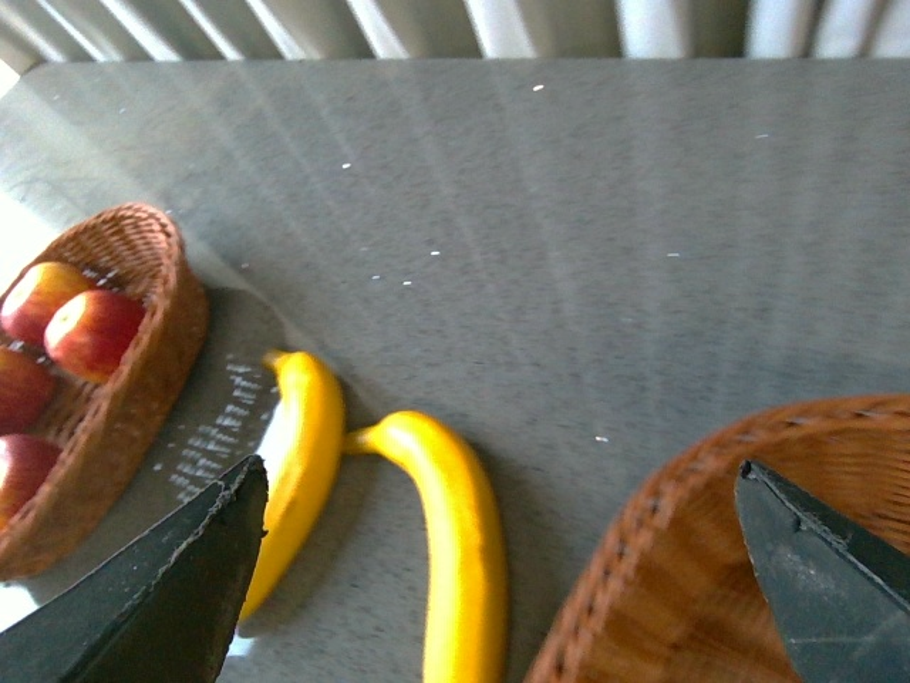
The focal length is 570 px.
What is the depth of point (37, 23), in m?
0.796
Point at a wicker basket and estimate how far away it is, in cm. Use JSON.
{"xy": [103, 426], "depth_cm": 34.7}
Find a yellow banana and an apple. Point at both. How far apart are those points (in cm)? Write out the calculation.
Yellow banana: pixel (469, 601), depth: about 25.1 cm
Apple: pixel (51, 283), depth: about 44.6 cm
Difference across the image: about 36.6 cm
Depth difference = 44.6 - 25.1 = 19.5 cm
Distance = sqrt(difference across the image^2 + depth difference^2) = sqrt(36.6^2 + 19.5^2) = 41.5 cm
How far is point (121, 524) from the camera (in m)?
0.385
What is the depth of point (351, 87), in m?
0.565
